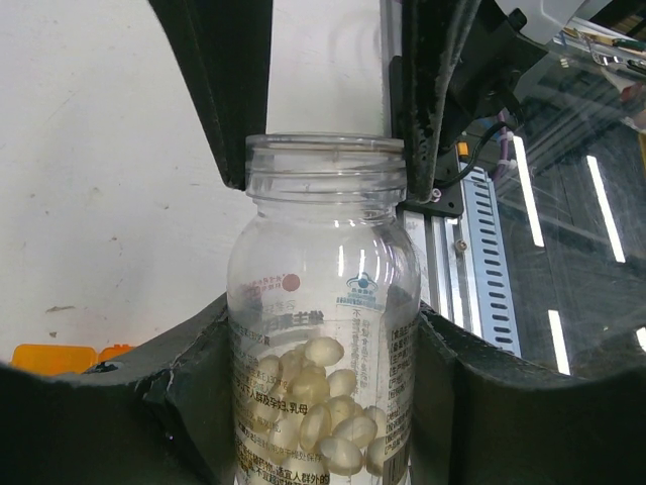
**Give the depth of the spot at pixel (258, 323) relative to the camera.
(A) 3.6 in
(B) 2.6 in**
A

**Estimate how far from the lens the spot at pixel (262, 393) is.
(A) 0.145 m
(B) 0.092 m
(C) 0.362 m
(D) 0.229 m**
B

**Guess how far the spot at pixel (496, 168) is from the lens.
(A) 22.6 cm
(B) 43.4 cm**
B

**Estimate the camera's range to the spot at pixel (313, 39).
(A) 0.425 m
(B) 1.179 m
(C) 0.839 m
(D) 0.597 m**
A

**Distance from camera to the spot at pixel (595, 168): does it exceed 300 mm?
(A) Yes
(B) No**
A

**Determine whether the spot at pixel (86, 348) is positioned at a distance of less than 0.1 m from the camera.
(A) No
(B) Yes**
A

